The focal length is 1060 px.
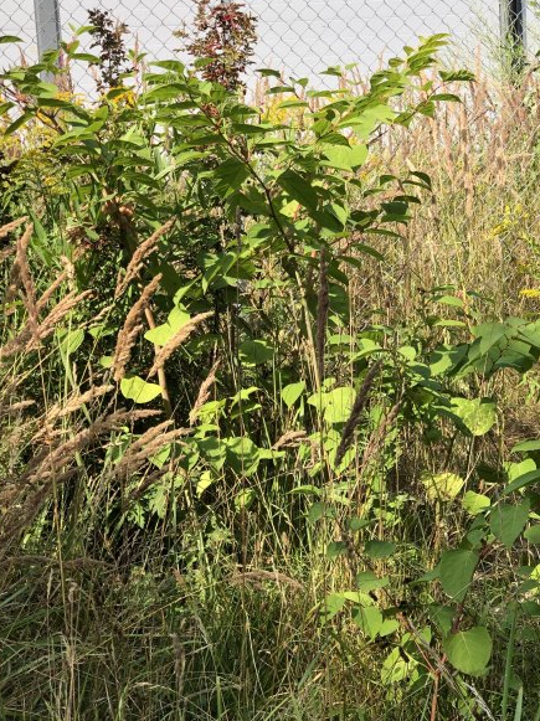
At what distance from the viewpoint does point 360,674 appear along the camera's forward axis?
5.39 ft

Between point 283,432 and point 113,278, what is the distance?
53 centimetres

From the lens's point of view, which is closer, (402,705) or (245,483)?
(402,705)

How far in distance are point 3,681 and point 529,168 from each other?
3.54 m

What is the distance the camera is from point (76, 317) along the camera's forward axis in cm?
238

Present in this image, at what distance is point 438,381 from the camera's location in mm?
2132

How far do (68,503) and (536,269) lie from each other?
1499 mm

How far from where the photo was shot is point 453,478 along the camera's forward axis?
2.04m

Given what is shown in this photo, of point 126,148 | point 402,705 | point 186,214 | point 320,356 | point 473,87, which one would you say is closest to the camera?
point 320,356

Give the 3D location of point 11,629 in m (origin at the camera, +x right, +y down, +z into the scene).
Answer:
(-0.39, 0.41, 1.62)

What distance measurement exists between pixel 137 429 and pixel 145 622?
0.64 m

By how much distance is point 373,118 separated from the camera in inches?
76.5

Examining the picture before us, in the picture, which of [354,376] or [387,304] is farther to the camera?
[387,304]

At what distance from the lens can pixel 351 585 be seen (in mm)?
1755

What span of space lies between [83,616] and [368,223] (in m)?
1.01

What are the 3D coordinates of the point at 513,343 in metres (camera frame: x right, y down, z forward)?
(0.39, -0.03, 1.71)

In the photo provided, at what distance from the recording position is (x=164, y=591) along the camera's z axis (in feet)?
6.43

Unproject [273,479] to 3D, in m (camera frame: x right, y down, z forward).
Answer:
(0.01, 0.26, 2.28)

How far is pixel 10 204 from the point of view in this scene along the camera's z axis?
9.11ft

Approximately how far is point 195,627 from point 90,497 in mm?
293

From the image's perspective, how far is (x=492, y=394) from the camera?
2399mm

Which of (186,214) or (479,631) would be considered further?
(186,214)

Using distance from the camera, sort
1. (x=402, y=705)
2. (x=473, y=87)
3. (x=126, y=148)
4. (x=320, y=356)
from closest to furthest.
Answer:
(x=320, y=356)
(x=402, y=705)
(x=126, y=148)
(x=473, y=87)
